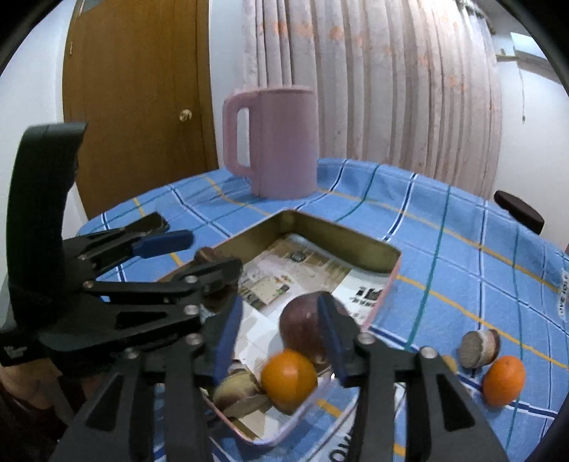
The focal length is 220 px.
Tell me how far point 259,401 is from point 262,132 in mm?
382

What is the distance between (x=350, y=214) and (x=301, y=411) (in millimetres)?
309

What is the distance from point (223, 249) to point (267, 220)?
0.062 meters

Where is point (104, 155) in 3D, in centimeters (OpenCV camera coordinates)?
(-82.0, -41.7, 72.0)

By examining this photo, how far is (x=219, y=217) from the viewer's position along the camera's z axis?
13.59 inches

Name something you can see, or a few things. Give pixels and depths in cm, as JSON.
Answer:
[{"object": "small orange citrus", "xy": [288, 379], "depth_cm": 10.3}, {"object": "dull purple-red round fruit", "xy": [302, 331], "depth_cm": 12.9}]

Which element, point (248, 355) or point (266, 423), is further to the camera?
point (248, 355)

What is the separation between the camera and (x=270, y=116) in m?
0.329

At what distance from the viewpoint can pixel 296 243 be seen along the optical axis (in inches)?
10.64

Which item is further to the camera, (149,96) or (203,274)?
(149,96)

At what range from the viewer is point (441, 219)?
0.951 ft

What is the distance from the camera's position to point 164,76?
68.0cm

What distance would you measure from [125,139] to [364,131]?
1234 mm

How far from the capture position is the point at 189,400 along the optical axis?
0.046 m

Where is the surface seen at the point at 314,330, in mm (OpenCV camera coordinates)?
(23, 54, 127)

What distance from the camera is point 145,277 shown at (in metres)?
0.230

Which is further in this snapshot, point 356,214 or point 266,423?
point 356,214

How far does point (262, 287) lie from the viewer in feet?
0.710
